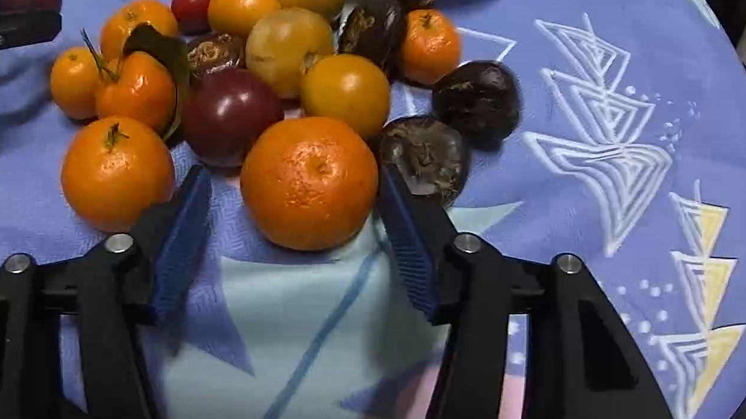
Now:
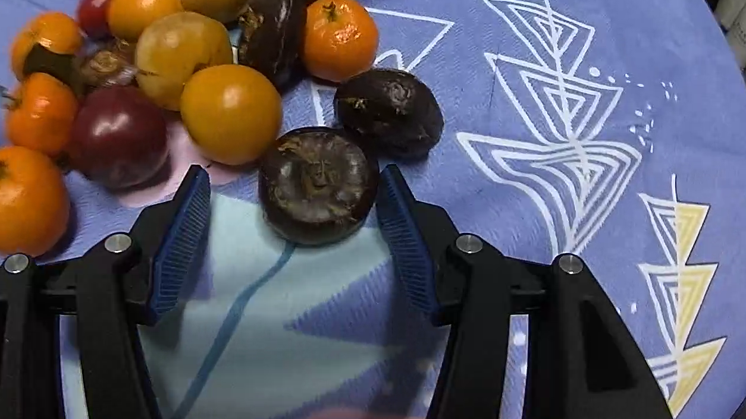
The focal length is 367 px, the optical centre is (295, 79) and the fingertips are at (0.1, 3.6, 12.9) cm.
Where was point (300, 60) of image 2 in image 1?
[396, 62]
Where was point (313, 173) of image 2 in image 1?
[418, 153]
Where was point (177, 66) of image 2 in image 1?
[291, 55]
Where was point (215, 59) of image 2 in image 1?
[326, 52]
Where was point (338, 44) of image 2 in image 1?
[431, 49]
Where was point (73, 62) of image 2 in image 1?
[181, 46]
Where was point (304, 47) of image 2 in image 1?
[401, 50]
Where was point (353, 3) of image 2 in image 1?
[442, 16]
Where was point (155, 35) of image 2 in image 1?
[269, 25]
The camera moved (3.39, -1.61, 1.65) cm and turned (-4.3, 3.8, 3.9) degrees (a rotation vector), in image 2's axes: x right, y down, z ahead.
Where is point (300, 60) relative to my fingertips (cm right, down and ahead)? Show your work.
Same point in image 1: (396, 62)
Lens distortion: small
Corrected for the turn = (396, 62) rotated by (4.3, -3.8, -3.9) degrees = (369, 29)
Shift in x = 369 - 300 = 69 px
Pixels from centre = 369 - 295 = 74 px
Depth = (focal length · move right - pixels from centre · move ahead) / shift = (367 · 3.39 - 74 · 1.65) / 69 = (1244.13 - 122.1) / 69 = 1122.03 / 69 = 16.3 cm
Right of the camera = (x - centre x) · depth / focal length = (300 - 295) · 16.3 / 367 = 0.2 cm
Down from the camera = (y - centre y) · depth / focal length = (60 - 79) · 16.3 / 367 = -0.8 cm
Offset = (right, down, depth) - fingertips = (0.2, -0.8, 16.3) - (0.1, 3.6, 12.9) = (0.1, -4.4, 3.4) cm
Between the fingers? no
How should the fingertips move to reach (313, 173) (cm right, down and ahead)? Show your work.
Same point in image 1: (418, 153)
Lens distortion: too large to triangulate
Estimated depth ≈ 11.6 cm
Right of the camera = (x - centre x) · depth / focal length = (313 - 295) · 11.6 / 367 = 0.6 cm
Down from the camera = (y - centre y) · depth / focal length = (173 - 79) · 11.6 / 367 = 3.0 cm
Offset = (right, down, depth) - fingertips = (0.6, 3.0, 11.6) - (0.1, 3.6, 12.9) = (0.5, -0.6, -1.3) cm
Between the fingers? yes
